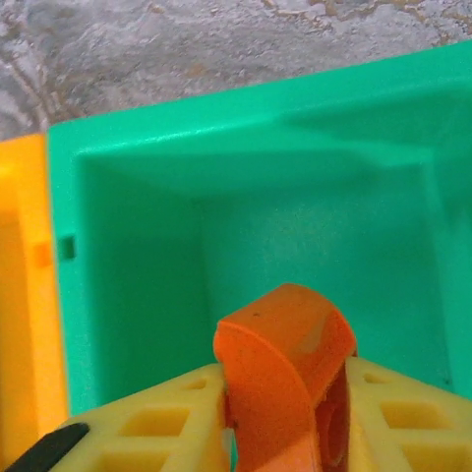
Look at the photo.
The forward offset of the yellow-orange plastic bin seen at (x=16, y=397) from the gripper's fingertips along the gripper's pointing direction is 7.3 cm.
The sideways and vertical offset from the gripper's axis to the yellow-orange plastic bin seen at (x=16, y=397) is 13.7 cm left and 8.7 cm down.
